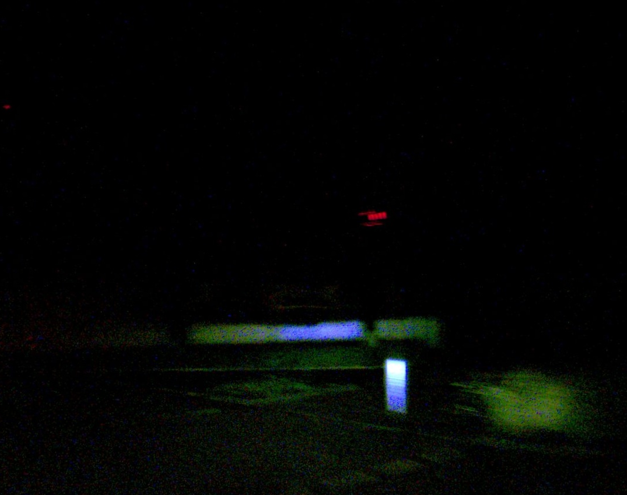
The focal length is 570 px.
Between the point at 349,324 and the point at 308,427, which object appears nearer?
the point at 308,427

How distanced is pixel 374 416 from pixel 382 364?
24.0 feet

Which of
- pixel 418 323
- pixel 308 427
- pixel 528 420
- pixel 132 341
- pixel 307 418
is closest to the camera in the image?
pixel 528 420

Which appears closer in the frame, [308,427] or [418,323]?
[308,427]

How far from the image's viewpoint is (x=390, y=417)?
25.5 feet

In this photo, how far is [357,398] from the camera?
963cm

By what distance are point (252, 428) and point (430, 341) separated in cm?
2445

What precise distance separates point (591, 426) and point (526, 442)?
741 millimetres

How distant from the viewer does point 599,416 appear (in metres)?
5.95

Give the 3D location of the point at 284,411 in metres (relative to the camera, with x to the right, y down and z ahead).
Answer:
(-0.41, 2.51, 8.59)

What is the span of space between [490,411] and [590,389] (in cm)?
197

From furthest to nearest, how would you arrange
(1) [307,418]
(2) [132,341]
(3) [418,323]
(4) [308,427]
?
(3) [418,323] → (2) [132,341] → (1) [307,418] → (4) [308,427]

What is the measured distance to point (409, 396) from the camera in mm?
9657

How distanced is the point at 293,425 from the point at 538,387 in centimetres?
324

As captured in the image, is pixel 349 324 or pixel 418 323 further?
pixel 418 323

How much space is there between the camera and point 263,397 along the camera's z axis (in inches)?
365

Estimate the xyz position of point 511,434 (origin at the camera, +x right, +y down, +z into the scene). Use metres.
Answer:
(2.28, 2.09, 6.22)

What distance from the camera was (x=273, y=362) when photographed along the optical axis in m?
15.5

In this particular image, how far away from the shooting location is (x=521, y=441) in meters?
5.90

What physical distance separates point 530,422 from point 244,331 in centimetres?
2147

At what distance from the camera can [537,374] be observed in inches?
284

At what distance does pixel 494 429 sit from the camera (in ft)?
20.8

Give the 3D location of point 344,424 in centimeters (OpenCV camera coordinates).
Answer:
(46, 240, 755)
